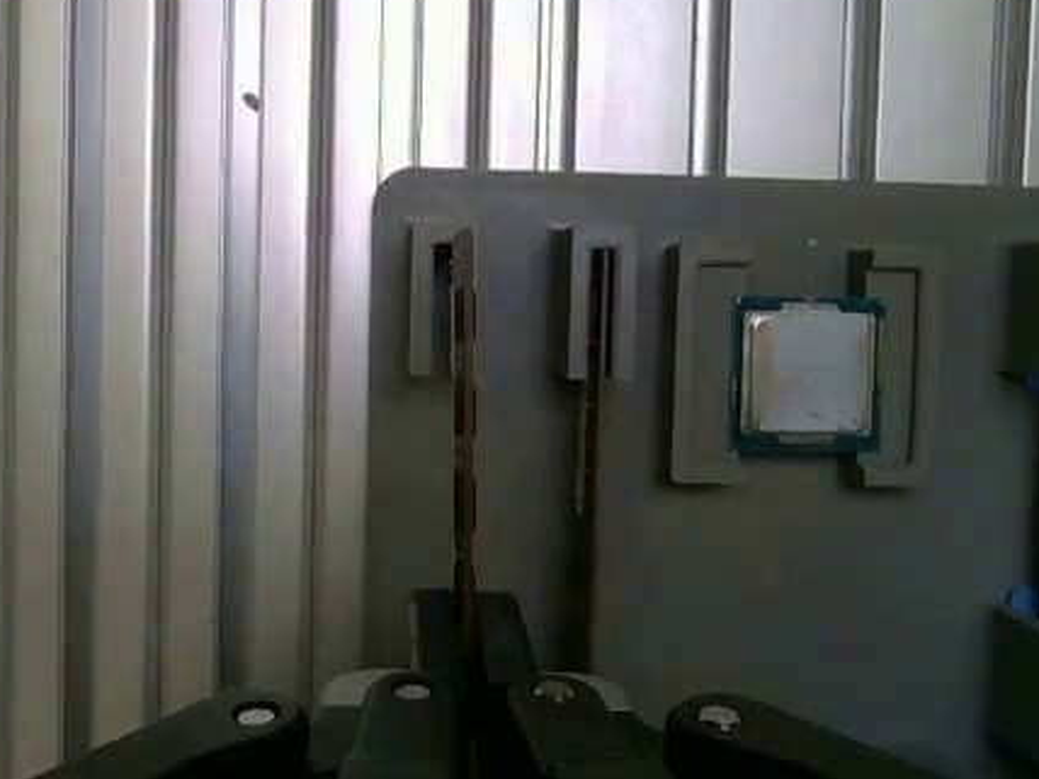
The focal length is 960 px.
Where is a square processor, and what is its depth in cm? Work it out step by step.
Position in the image: (804, 391)
Endpoints: (804, 451), (808, 299)
Apparent span = √((808 - 804)² + (451 - 299)²) = 152 px
Physical span ≈ 3.7 cm
Distance = focal length × physical span / apparent span = 960 × 3.7 / 152 = 23.4 cm
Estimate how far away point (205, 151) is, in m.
0.243
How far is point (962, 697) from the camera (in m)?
0.243
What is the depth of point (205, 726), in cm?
10.3
